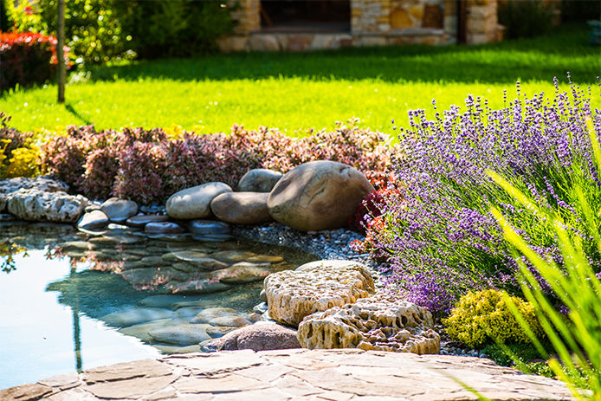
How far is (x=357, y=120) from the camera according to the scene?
7805 millimetres

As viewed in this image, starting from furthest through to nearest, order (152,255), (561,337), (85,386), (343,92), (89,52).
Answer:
1. (89,52)
2. (343,92)
3. (152,255)
4. (561,337)
5. (85,386)

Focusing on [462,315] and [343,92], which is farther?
[343,92]

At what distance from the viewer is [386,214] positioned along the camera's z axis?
4809 millimetres

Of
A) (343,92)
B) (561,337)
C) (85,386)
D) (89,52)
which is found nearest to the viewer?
(85,386)

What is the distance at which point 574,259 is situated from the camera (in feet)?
10.9

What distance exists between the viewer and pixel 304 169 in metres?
6.36

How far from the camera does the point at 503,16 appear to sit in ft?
50.6

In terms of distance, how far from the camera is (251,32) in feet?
50.9

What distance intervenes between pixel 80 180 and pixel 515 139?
5.03 meters

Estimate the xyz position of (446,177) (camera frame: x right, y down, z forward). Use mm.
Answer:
(882, -136, 4457)

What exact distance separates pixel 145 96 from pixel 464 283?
7.90 meters

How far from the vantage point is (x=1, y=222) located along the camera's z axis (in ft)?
24.0

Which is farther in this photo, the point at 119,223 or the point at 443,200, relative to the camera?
the point at 119,223

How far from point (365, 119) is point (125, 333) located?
5.20m

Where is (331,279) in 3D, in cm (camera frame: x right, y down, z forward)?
(20, 51, 474)

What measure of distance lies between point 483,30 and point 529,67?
2920mm

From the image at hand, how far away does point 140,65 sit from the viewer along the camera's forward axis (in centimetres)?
1384

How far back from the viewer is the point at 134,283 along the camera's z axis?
551 centimetres

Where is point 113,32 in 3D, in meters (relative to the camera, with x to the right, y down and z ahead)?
(-3.68, -3.31, 14.54)

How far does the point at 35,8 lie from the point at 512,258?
520 inches

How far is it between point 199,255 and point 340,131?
7.09ft
